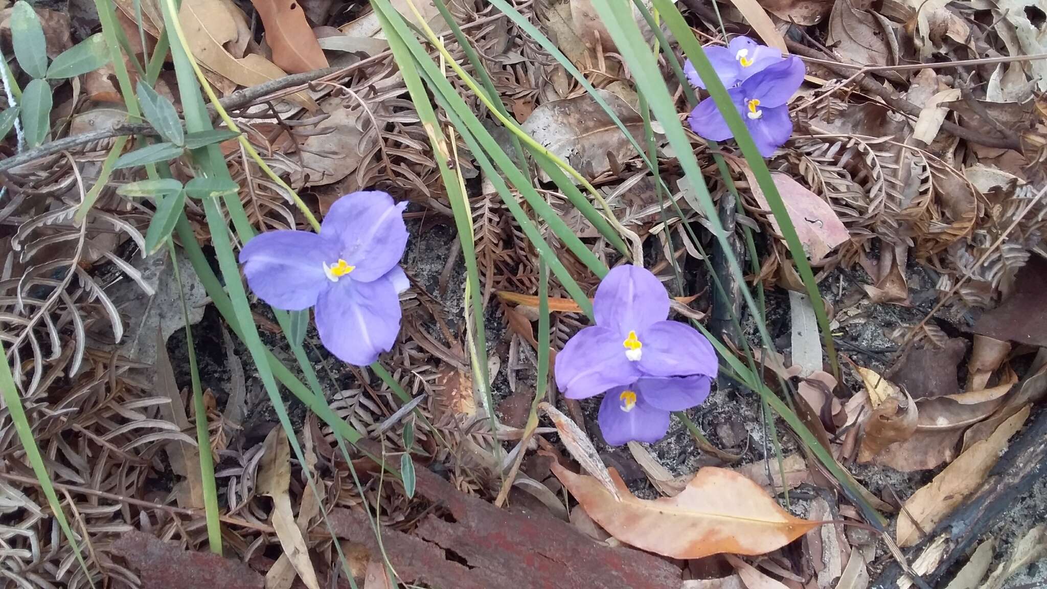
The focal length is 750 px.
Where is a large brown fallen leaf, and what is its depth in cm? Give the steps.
Pixel: (690, 515)
Edges: (556, 477), (820, 523)
Apparent size = sqrt((820 - 556)^2 + (523 - 477)^2) = 268 px
Physical size ≈ 8.2 cm
Depth = focal length * physical size / apparent size = 750 * 8.2 / 268 = 22.9 cm
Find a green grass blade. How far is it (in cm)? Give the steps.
Pixel: (201, 425)
Edges: (173, 242), (220, 553)
Apparent size = sqrt((220 - 173)^2 + (553 - 242)^2) = 315 px
Physical size ≈ 8.8 cm
Depth = focal length * physical size / apparent size = 750 * 8.8 / 315 = 21.0 cm
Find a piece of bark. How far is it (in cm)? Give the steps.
Pixel: (499, 548)
Edges: (330, 520), (679, 576)
Apparent size = sqrt((679 - 330)^2 + (576 - 520)^2) = 353 px
Physical size ≈ 10.4 cm
Depth = focal length * physical size / apparent size = 750 * 10.4 / 353 = 22.1 cm
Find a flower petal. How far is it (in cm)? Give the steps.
Pixel: (288, 267)
Edges: (240, 262), (336, 259)
Apparent size = sqrt((336 - 240)^2 + (262 - 259)^2) = 96 px
Physical size ≈ 2.3 cm
Depth = focal length * physical size / apparent size = 750 * 2.3 / 96 = 18.0 cm
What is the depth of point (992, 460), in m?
0.245
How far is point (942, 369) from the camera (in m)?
0.256
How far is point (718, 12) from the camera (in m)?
0.273
